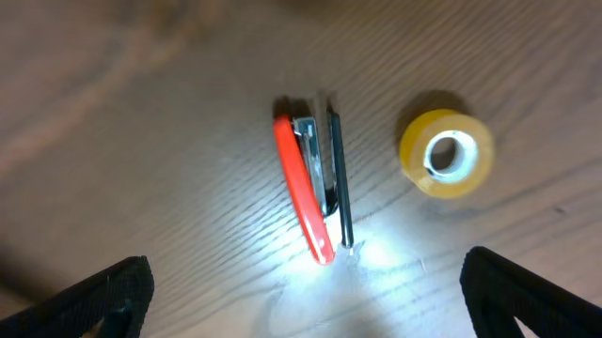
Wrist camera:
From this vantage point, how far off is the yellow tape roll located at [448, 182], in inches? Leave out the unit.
7.7
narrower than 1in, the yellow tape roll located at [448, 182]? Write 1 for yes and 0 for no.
0
